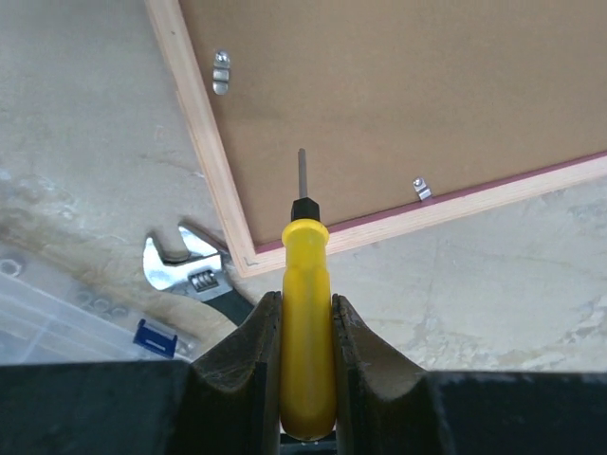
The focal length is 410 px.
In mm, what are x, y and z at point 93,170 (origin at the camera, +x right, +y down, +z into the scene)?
(-123, -34, 245)

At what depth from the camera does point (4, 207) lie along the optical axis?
245 millimetres

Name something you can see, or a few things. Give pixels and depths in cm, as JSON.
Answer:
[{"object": "yellow-handled screwdriver", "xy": [307, 256], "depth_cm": 15.0}]

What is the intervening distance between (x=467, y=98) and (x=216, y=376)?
9.40 inches

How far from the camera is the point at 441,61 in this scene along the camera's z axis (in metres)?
0.240

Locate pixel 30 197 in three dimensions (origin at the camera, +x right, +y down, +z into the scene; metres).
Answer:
(-0.161, -0.018, 0.245)

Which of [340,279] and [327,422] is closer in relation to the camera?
[327,422]

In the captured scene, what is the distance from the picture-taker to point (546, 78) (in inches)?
10.03

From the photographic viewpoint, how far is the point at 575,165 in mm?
278

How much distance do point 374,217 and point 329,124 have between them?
6.9 cm

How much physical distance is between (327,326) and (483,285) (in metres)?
0.249

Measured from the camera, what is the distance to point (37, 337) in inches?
9.29

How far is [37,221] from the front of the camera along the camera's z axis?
0.825 ft

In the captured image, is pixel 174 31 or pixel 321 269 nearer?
pixel 321 269

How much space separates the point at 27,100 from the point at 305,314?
0.667 ft

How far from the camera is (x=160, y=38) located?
0.212m

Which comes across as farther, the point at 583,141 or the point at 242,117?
the point at 583,141

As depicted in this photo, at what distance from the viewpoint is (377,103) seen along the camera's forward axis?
0.246 metres
